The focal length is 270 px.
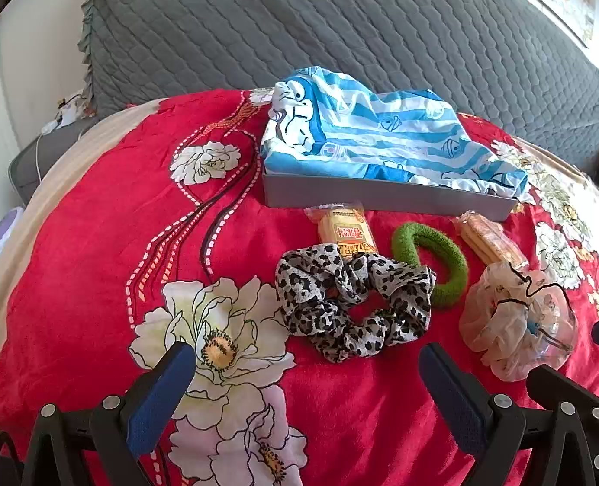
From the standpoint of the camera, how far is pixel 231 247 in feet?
0.730

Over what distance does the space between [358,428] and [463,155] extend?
0.356m

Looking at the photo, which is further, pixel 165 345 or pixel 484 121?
pixel 484 121

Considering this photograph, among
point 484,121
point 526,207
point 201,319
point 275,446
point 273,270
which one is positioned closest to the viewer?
point 275,446

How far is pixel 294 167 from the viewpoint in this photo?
240 mm

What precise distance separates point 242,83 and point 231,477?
693 millimetres

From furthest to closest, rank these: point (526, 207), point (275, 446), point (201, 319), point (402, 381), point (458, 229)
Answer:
1. point (526, 207)
2. point (458, 229)
3. point (201, 319)
4. point (402, 381)
5. point (275, 446)

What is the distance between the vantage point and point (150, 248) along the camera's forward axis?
0.205m

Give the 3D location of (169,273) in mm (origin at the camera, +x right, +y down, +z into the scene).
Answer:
(-103, 22, 194)

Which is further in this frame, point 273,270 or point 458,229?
point 458,229

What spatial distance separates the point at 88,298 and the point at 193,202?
5.32 inches

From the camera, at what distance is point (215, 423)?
125mm

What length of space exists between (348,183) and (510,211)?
22.3 cm

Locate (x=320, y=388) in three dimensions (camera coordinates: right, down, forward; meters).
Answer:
(0.012, 0.088, 0.144)

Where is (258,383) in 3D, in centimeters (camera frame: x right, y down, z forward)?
(-2.5, 8.3, 14.2)

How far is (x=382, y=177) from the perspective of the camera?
0.834 feet

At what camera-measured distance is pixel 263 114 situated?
380mm

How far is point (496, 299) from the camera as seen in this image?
161 mm

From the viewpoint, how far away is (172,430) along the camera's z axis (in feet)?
0.389

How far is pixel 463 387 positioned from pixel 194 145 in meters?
0.358

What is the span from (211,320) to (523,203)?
1.379 feet

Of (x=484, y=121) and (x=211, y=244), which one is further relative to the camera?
(x=484, y=121)

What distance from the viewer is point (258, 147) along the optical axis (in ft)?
1.051
